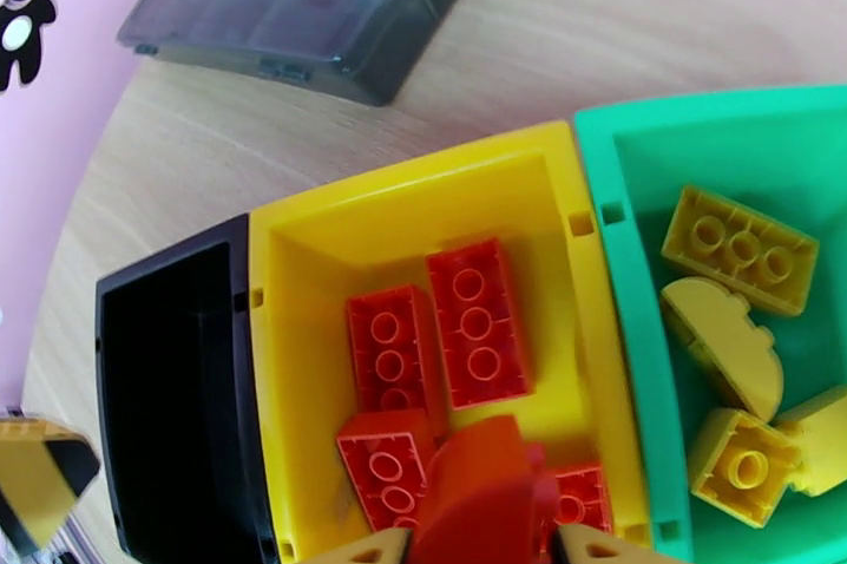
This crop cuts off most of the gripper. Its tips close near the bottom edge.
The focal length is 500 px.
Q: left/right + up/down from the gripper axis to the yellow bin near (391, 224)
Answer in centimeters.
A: 3.3 cm to the left and 2.6 cm up
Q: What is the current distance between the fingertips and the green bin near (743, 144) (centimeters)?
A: 14.8 cm
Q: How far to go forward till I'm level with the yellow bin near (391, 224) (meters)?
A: 0.118 m
